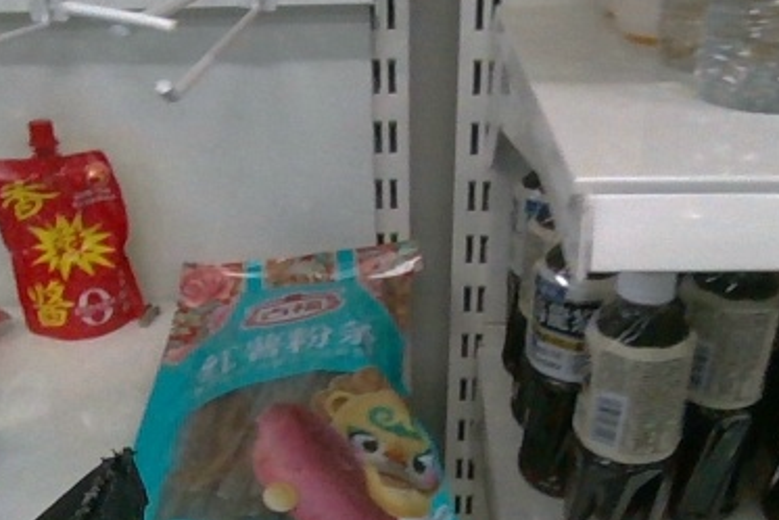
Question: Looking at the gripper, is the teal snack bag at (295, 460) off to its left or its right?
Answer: left

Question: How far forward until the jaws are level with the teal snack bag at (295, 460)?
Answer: 11.5 inches

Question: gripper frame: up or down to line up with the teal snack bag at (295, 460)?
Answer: down

